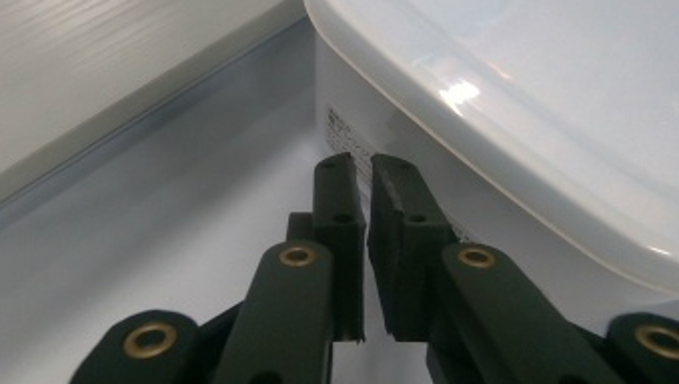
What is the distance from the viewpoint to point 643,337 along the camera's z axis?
6.2cm

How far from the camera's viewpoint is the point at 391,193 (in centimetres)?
9.3

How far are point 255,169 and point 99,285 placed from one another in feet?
0.185

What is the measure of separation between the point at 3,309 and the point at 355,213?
10.2cm

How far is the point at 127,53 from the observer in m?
0.140

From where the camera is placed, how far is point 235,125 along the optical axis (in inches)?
5.79

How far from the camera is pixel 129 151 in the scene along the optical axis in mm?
140

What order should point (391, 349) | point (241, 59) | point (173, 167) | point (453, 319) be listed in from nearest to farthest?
1. point (453, 319)
2. point (391, 349)
3. point (173, 167)
4. point (241, 59)

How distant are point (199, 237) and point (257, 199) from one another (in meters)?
0.021

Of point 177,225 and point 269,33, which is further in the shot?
point 269,33

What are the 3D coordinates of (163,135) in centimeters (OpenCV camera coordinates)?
(-5.8, -1.9, 14.3)

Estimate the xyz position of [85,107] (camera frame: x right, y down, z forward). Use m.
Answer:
(-0.076, -0.026, 0.129)

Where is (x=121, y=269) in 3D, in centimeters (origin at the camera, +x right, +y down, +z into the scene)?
(-6.2, 2.2, 12.2)

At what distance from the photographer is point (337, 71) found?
0.118m

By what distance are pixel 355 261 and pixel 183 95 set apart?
0.323ft

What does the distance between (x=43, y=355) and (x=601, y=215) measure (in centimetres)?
13.5

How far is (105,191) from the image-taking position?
5.23 inches

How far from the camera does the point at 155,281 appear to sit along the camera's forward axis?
0.399 ft

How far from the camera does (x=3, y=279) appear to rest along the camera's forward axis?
119 mm

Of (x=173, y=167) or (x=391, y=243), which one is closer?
(x=391, y=243)

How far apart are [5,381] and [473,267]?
0.118 m

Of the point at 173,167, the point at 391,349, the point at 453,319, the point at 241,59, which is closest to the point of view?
the point at 453,319

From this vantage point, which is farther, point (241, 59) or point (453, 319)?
point (241, 59)
